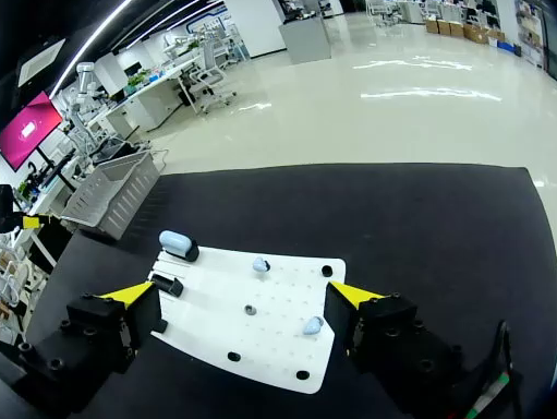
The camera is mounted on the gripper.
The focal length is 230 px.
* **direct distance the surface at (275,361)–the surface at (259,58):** 571 centimeters
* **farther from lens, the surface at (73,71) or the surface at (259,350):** the surface at (73,71)
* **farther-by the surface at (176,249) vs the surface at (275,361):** 9 centimeters
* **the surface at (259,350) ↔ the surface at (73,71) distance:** 725 centimeters
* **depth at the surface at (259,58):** 455 centimeters
